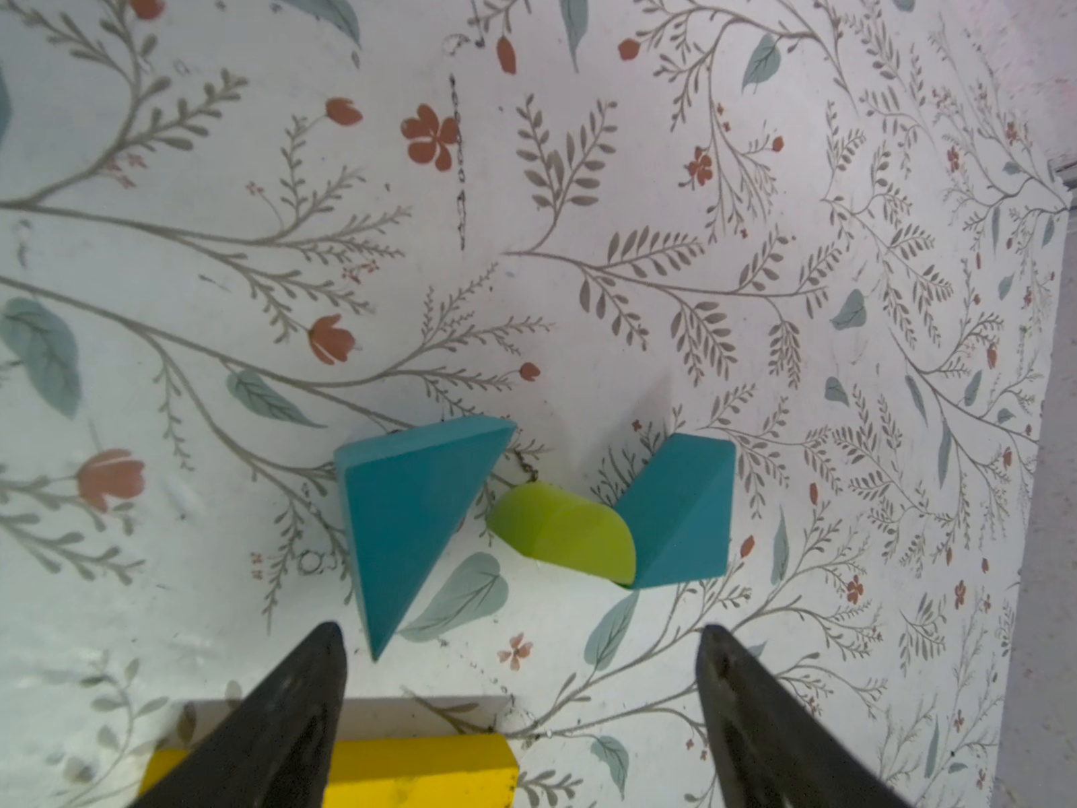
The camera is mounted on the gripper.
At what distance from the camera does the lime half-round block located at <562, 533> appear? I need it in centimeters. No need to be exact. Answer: 12 cm
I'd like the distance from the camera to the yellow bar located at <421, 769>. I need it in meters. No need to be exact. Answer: 0.12 m
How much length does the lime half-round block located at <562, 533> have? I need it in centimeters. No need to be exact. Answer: 4 cm
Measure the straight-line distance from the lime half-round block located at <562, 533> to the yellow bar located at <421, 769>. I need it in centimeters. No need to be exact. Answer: 7 cm
